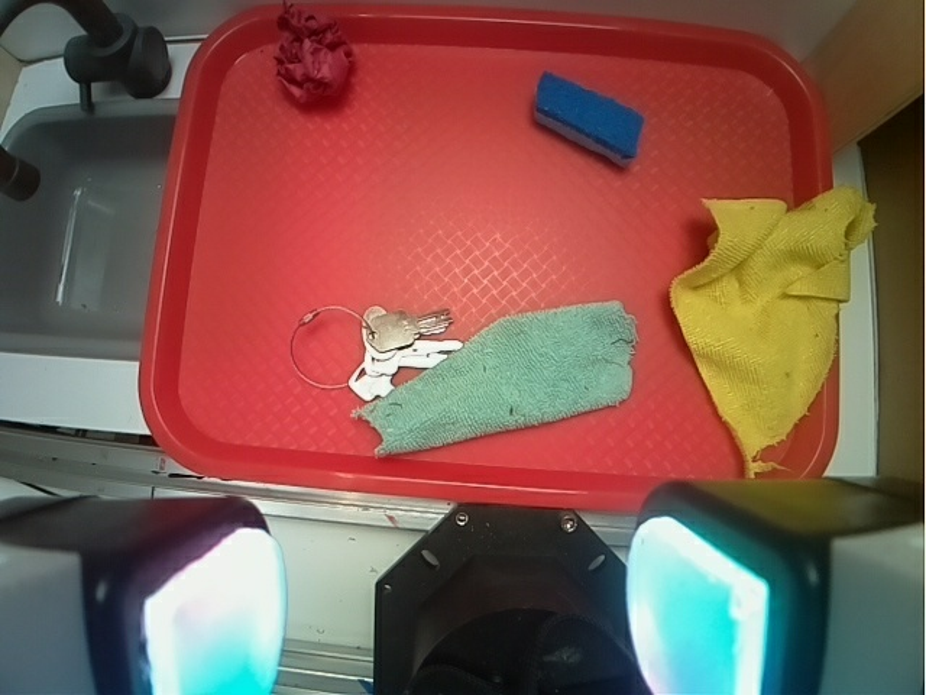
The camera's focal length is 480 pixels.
Prompt: Along the viewing direction, how far away is the grey sink at <80, 248> in centimeters?
Response: roughly 30.8cm

Prompt: Along the viewing direction, how far away is the teal cloth at <514, 377> in centimeters?
Response: roughly 27.5cm

Prompt: Along the viewing direction, how far away is the yellow cloth at <774, 317> in centimeters?
Response: roughly 26.4cm

Prompt: Along the viewing direction, how far away is the blue sponge at <591, 119> in centimeters?
Response: roughly 28.4cm

Prompt: open gripper how much for the blue sponge at <591, 119> in centimeters?
Response: roughly 3.3cm

